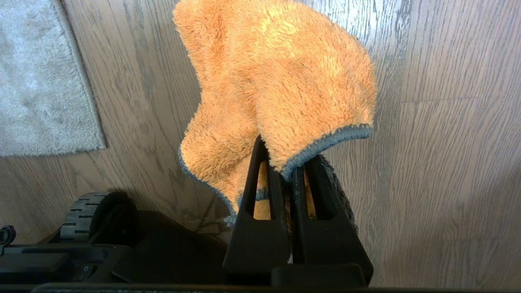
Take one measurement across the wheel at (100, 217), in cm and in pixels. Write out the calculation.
Actual size ≈ 12.4 cm
Opposite edges: (65, 217), (135, 217)
Size in pixels = 135 - 65 = 70 px
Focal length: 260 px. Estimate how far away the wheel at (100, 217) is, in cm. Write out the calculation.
Distance from the camera = focal length · actual size / size in pixels = 260 · 12.4 / 70 = 46.1 cm
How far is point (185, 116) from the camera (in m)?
0.468
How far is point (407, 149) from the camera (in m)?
0.479
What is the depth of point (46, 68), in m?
0.431
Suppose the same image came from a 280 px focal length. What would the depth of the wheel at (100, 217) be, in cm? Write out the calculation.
Distance from the camera = focal length · actual size / size in pixels = 280 · 12.4 / 70 = 49.6 cm
